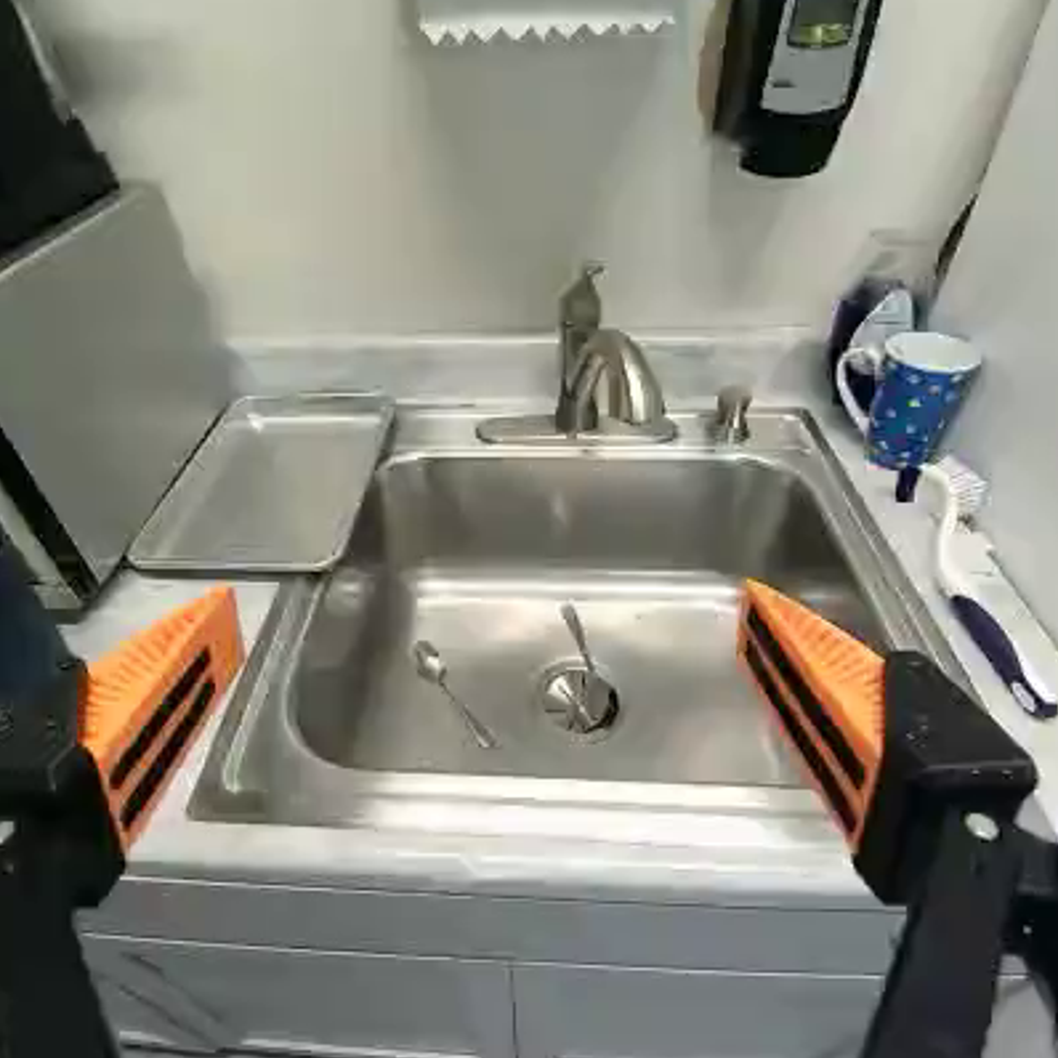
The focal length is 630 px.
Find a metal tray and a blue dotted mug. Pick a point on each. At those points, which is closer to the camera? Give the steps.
Metal tray: pixel (267, 501), depth ≈ 74.5 cm
Blue dotted mug: pixel (923, 368), depth ≈ 65.1 cm
Compare the depths: 65.1 < 74.5
Answer: blue dotted mug
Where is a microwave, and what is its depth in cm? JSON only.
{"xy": [38, 400], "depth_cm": 53.2}
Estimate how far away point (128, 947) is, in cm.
60.3
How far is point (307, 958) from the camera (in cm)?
58.2
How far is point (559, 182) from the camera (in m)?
0.745
